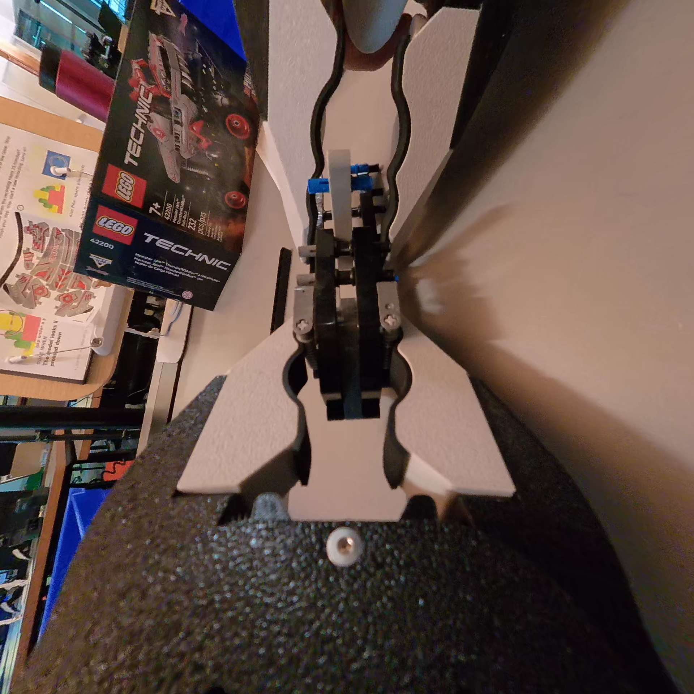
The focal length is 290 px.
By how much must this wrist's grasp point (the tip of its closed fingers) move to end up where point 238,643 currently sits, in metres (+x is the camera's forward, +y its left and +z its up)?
(-0.113, 0.015, -0.055)

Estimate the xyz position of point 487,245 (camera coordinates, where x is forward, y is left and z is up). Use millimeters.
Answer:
(138, -66, 48)

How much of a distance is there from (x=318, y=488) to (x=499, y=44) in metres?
0.232

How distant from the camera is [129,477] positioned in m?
0.064

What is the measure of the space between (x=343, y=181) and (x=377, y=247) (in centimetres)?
3.0

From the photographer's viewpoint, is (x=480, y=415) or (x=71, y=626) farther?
(x=480, y=415)

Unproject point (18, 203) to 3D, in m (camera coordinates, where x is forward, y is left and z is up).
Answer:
(0.342, 0.386, 0.169)

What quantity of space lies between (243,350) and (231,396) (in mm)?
231

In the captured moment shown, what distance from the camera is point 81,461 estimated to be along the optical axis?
1.449 m

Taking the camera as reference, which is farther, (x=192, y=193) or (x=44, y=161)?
(x=44, y=161)

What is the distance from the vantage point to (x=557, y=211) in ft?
0.392

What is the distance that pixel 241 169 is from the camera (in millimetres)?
362

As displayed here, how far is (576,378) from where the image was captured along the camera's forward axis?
4.17 inches

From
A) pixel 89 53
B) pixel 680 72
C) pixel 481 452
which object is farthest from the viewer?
pixel 89 53

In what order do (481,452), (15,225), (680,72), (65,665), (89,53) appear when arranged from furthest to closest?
(89,53), (15,225), (680,72), (481,452), (65,665)

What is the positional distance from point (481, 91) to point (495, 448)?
133 millimetres

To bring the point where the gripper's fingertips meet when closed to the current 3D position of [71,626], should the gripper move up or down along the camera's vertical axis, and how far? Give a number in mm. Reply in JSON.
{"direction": "down", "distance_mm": 57}

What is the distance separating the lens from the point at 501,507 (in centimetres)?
6.0

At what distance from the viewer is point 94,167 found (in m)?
0.365

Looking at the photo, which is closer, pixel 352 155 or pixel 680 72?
pixel 680 72

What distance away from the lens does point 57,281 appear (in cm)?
34.7

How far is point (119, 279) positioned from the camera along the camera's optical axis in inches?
12.48

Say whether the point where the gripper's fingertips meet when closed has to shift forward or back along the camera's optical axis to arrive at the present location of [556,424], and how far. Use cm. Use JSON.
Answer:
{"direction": "back", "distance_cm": 4.5}

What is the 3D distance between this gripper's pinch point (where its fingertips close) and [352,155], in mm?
154

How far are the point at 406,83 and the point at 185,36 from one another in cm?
38.3

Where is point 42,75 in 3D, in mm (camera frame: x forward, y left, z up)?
(383, 400, 357)

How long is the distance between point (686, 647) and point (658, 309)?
95mm
